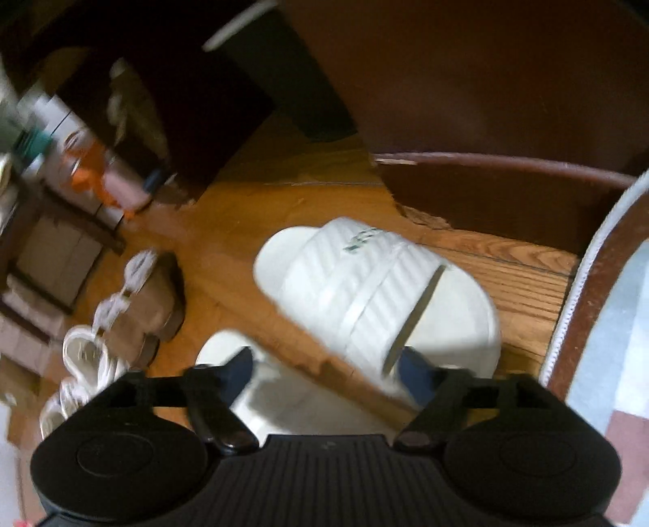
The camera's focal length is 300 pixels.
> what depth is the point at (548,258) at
Estimated at 0.160m.
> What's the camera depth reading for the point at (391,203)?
0.266m from the camera.
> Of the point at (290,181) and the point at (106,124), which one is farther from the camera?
The point at (106,124) is the more distant one.
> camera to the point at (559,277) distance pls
Approximately 0.149m.
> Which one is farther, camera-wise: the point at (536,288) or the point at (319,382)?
I'd go with the point at (319,382).
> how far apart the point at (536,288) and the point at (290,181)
Close to 0.322m.
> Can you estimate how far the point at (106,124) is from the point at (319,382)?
It's about 0.939m.
